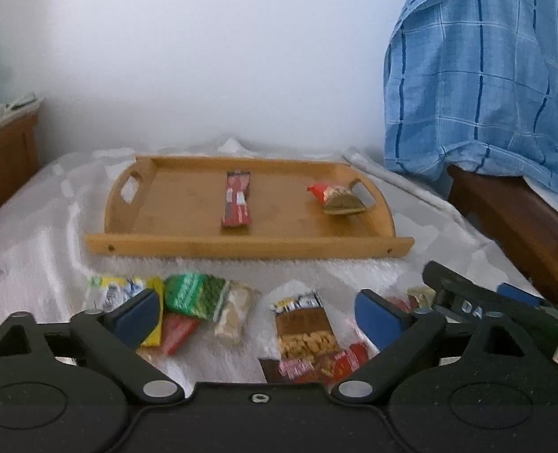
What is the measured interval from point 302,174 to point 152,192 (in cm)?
25.0

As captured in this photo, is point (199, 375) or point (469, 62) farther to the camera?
point (469, 62)

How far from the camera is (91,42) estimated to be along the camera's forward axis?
0.561 m

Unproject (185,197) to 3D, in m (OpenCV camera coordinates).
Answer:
(-0.130, -0.040, 0.452)

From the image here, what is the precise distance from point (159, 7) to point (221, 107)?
266 millimetres

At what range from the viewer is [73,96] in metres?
0.617

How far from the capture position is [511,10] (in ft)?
1.460

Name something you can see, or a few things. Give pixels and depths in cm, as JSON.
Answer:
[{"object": "red-and-gold packet", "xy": [336, 199], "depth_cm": 42.2}, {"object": "blue checked cloth", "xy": [494, 64], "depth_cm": 50.7}, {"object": "yellow-and-white packet", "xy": [115, 289], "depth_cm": 27.2}, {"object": "pale beige bar", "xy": [237, 309], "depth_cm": 28.4}, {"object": "long red bar", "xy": [237, 204], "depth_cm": 41.9}, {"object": "brown nut bar", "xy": [301, 325], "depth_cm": 27.9}]

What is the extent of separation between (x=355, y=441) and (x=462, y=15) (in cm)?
74.7

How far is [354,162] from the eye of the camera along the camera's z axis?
0.682m

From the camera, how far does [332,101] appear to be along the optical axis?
28.19 inches

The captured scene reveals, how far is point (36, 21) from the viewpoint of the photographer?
49.7 centimetres

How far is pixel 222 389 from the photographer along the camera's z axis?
0.208ft

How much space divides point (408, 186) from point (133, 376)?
605 millimetres

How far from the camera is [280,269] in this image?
351 millimetres

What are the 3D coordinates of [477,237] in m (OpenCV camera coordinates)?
(0.321, 0.020, 0.469)

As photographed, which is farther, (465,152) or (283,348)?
(465,152)

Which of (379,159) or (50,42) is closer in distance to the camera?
(50,42)
